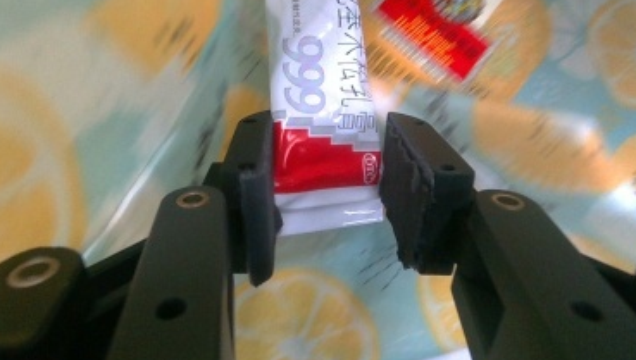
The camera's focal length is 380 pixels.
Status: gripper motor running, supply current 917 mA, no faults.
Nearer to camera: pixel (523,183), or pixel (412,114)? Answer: Pixel (412,114)
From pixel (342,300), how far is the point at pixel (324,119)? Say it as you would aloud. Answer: Sixty-two millimetres
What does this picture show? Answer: A black two-jaw gripper is around a white-and-red package with grey lettering, above a shiny surface printed with orange slices.
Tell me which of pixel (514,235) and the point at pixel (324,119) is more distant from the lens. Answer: The point at pixel (324,119)
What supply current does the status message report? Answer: The reported supply current is 917 mA.
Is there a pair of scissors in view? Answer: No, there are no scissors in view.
